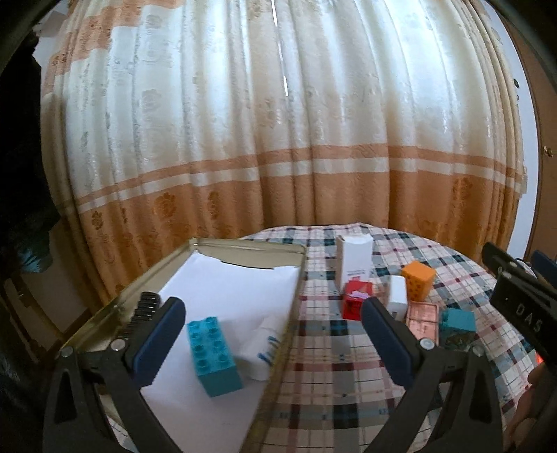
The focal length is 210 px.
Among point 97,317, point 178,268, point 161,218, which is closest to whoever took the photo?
point 97,317

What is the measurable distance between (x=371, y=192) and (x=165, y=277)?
0.453 meters

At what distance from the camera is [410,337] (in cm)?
6.6

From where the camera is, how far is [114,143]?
1.689 ft

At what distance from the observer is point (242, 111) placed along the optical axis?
0.439 meters

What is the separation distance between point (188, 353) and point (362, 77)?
581mm

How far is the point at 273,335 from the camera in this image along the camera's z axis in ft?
0.553

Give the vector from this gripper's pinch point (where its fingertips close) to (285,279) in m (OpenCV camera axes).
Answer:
(0.019, 0.024, 0.171)

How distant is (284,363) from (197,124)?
1.741ft

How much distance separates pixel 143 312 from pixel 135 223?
583 millimetres

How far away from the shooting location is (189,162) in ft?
1.632

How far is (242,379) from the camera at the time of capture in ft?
0.520

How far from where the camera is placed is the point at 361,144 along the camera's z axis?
1.392 feet

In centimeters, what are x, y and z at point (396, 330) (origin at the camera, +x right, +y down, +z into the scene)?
(5.1, 3.8, 7.1)

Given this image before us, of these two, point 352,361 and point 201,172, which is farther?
point 201,172

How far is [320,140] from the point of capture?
44.1 cm

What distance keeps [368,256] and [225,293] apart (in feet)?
0.638

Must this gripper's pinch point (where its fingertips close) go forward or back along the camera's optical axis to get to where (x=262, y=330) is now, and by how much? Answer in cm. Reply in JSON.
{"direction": "forward", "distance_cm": 4.3}

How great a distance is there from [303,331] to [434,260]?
0.868 ft

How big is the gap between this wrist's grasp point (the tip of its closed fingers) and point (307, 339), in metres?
0.114

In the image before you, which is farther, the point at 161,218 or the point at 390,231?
the point at 161,218

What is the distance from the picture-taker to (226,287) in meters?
0.292

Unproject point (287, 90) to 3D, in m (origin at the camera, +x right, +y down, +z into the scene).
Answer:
(0.036, -0.348, 0.416)

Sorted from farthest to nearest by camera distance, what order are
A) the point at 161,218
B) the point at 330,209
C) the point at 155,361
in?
the point at 161,218 > the point at 330,209 > the point at 155,361

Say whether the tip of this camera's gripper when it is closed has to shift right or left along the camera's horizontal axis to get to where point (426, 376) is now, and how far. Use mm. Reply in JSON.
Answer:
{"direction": "right", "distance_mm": 51}

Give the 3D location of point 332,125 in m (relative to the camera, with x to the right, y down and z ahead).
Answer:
(0.137, -0.258, 0.426)

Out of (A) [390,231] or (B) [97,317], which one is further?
(A) [390,231]
